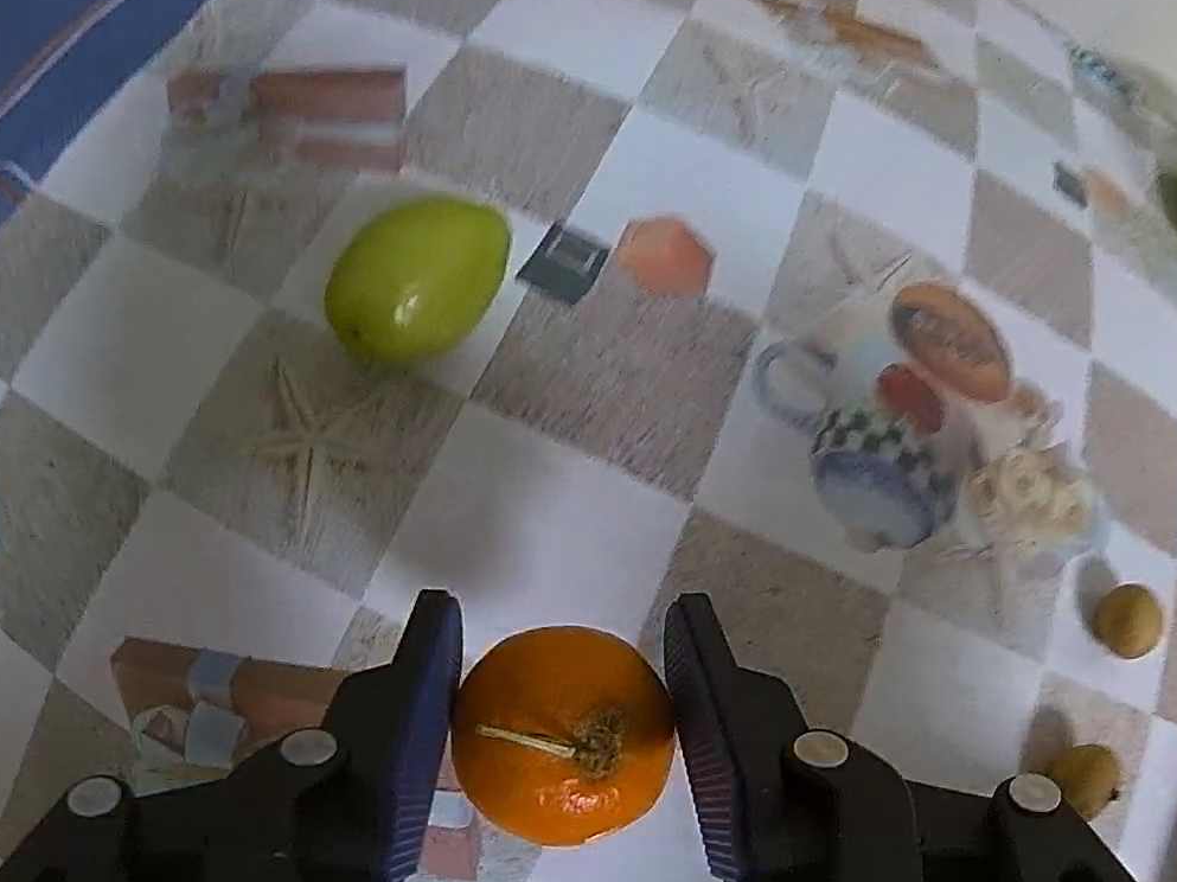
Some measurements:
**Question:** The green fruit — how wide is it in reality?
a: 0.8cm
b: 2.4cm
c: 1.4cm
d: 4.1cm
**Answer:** d

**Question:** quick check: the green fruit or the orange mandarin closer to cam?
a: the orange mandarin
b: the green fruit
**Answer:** a

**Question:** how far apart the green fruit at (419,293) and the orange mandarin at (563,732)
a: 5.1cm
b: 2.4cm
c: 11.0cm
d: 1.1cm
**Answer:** c

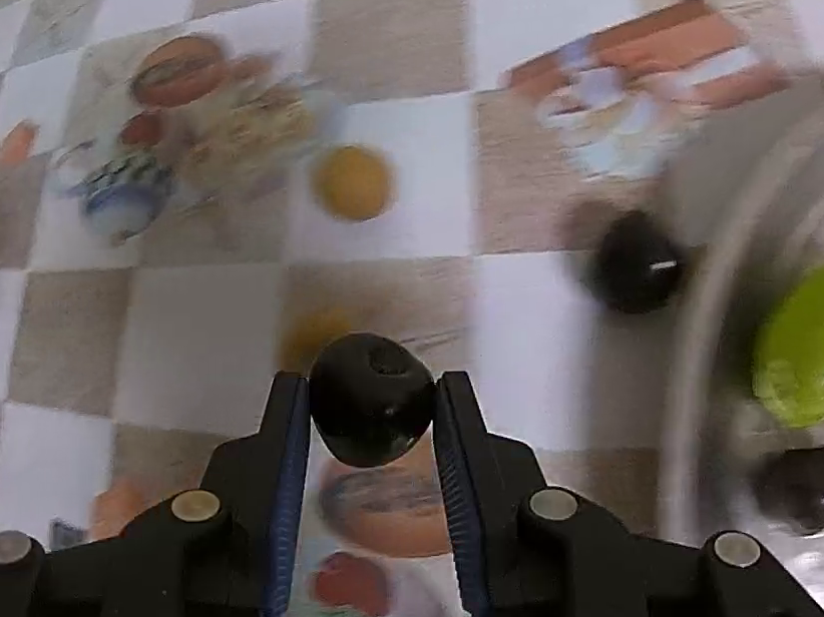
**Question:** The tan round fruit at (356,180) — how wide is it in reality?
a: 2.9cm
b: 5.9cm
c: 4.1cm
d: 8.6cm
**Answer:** a

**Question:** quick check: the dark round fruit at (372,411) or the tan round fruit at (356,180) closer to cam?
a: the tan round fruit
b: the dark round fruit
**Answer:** b

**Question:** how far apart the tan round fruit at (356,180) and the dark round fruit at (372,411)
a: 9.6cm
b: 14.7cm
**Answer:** a

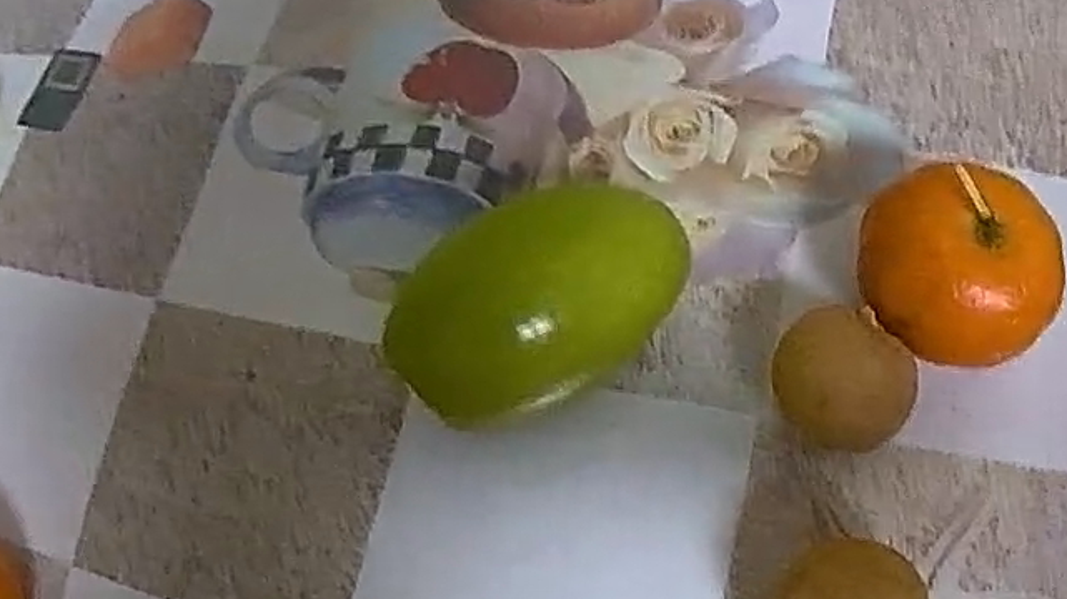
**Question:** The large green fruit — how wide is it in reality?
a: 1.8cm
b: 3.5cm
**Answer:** b

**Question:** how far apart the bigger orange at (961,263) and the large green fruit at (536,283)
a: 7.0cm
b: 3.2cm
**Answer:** a

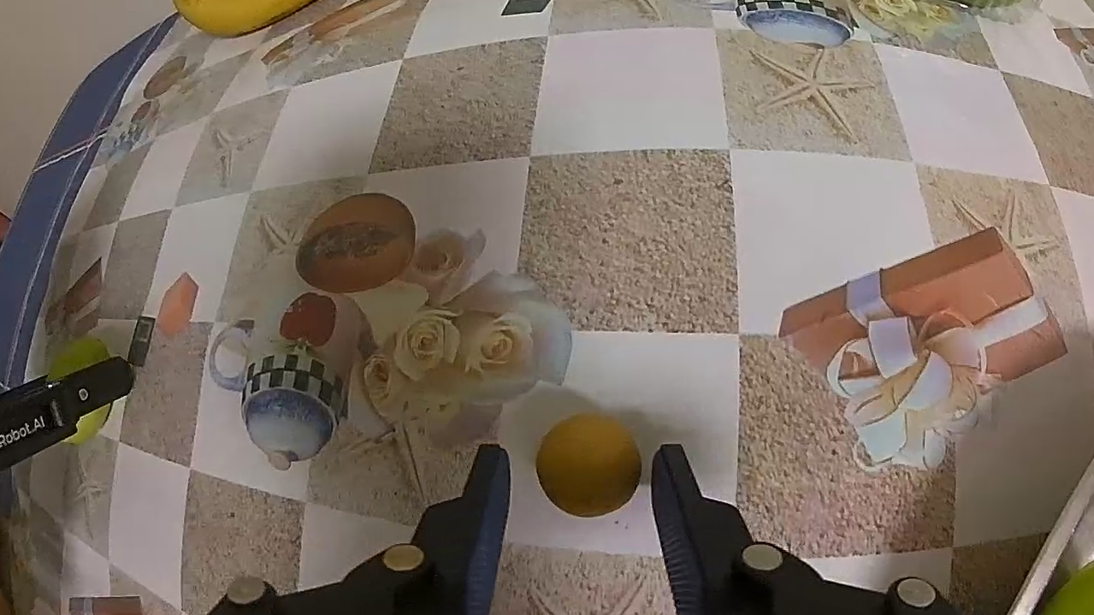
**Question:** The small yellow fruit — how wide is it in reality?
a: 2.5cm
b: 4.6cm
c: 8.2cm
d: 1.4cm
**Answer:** a

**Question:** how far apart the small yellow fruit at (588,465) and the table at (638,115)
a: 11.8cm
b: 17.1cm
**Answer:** a

